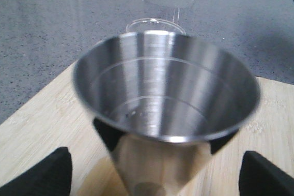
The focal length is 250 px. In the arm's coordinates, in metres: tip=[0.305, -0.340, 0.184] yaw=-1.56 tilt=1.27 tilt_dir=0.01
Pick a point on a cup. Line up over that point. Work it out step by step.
Cup: at (163, 94)
Where the gripper would land: (157, 166)
Offset right in the picture ≈ 0.000 m
Offset up in the picture ≈ 0.007 m
Picture right, in the arm's axes = (cos(yaw), sin(yaw)) = (cos(-1.56), sin(-1.56)) = (0.011, -1.000)
Picture up, in the arm's axes = (-sin(yaw), cos(yaw)) = (1.000, 0.011)
Move = offset right · picture right + offset up · picture up = 0.000 · (0.011, -1.000) + 0.007 · (1.000, 0.011) = (0.007, 0.000) m
Goal = tip + move = (0.305, -0.340) + (0.007, 0.000) = (0.312, -0.340) m
Distance to move = √(0.007² + 0.000²) = 0.007 m
Lined up to begin with (within 0.02 m)? 0.007 < 0.02, so yes
